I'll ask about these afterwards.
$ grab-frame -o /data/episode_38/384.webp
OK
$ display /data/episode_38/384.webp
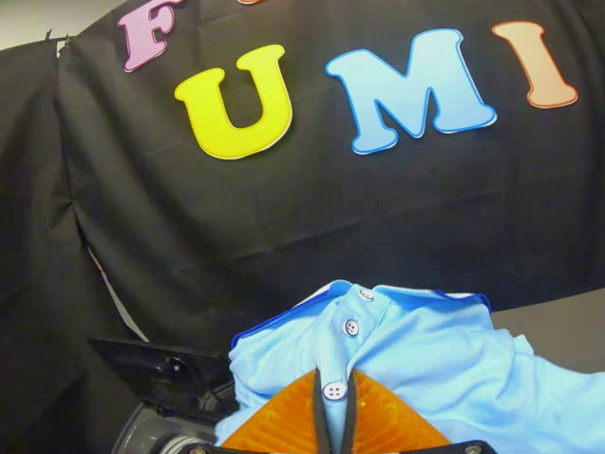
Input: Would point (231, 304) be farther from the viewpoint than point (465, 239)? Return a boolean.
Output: True
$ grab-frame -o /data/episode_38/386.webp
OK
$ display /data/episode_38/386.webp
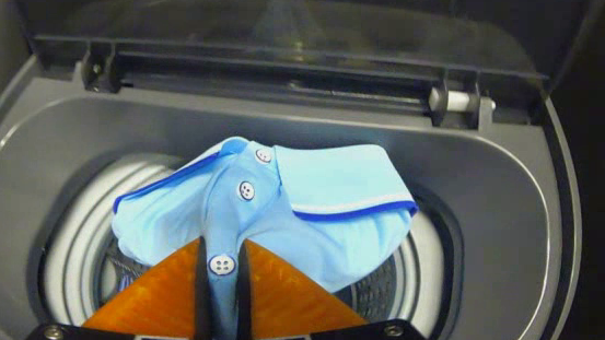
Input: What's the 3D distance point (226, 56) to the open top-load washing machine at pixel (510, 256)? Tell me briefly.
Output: About 222 millimeters.
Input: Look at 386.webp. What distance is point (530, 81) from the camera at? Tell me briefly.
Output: Maybe 181 millimeters.
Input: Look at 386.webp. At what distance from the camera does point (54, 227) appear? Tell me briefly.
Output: I'd say 223 millimeters.
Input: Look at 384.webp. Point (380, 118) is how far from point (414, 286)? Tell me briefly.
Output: Roughly 512 millimeters.
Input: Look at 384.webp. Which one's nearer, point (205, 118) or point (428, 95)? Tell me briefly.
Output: Point (428, 95), by the look of it.
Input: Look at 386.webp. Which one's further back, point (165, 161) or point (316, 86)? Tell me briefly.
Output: point (165, 161)
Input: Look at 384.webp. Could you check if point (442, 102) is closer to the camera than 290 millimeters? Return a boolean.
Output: False
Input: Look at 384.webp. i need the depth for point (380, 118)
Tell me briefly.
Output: Estimated at 693 millimeters.
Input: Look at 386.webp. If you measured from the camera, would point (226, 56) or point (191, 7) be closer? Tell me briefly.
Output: Point (191, 7) is in front.
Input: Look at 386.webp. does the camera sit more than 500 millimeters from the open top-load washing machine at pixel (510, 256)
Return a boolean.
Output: False
